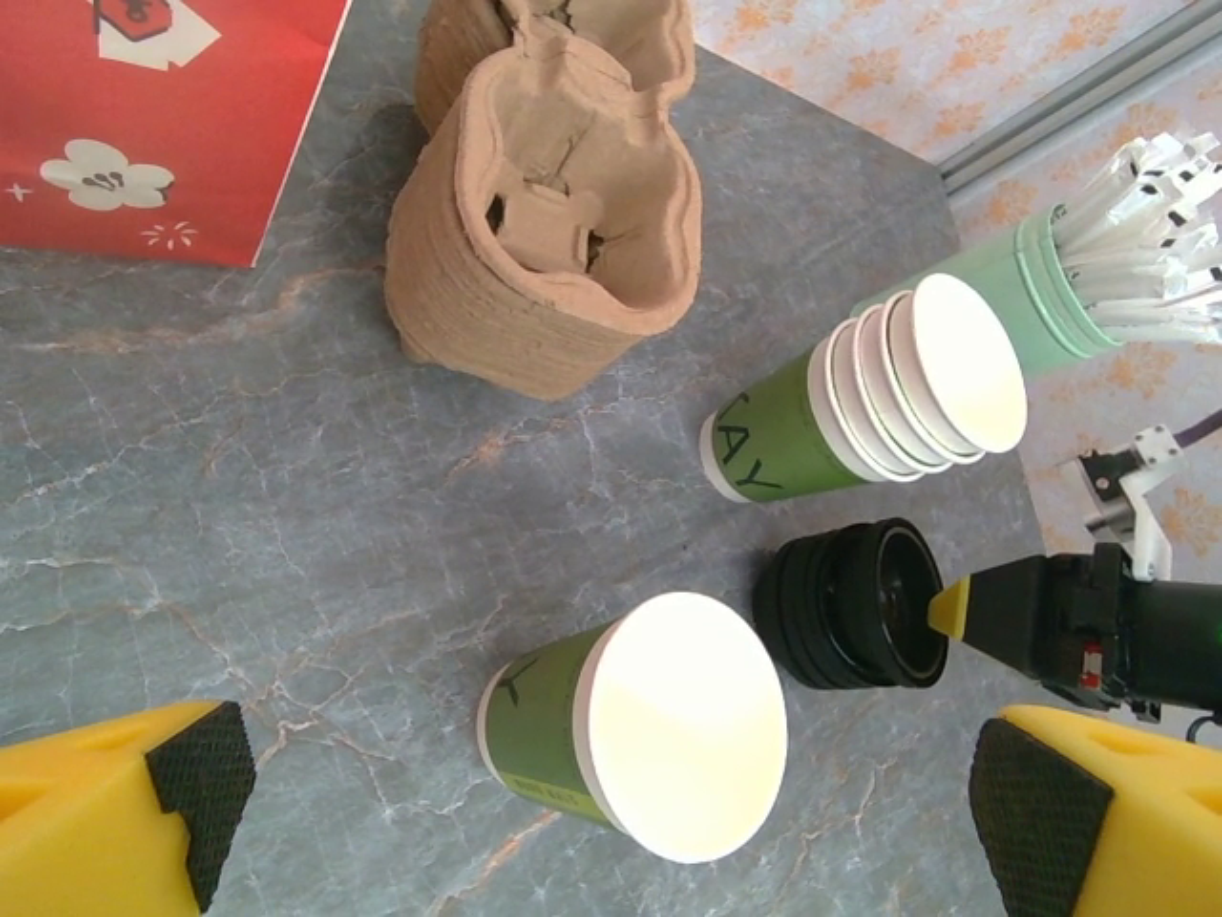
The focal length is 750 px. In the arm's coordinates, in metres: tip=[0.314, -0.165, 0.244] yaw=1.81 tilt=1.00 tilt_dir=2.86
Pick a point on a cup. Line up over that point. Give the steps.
Cup: pixel (642, 725)
Spot straight below the gripper: (222, 745)
Gap right in the image ~ 0.108 m
Gap up in the image ~ 0.007 m
Image right, in the arm's axes = (cos(yaw), sin(yaw)) = (cos(1.81), sin(1.81)) = (-0.237, 0.972)
Image up, in the arm's axes = (-sin(yaw), cos(yaw)) = (-0.972, -0.237)
Move = gap right * image right + gap up * image up = 0.108 * (-0.237, 0.972) + 0.007 * (-0.972, -0.237) = (-0.032, 0.103) m
Goal = tip + move = (0.314, -0.165) + (-0.032, 0.103) = (0.282, -0.062) m
Length of the move = sqrt((-0.032)**2 + 0.103**2) = 0.108 m
Already lined up (within 0.02 m)? 0.108 >= 0.02, so no
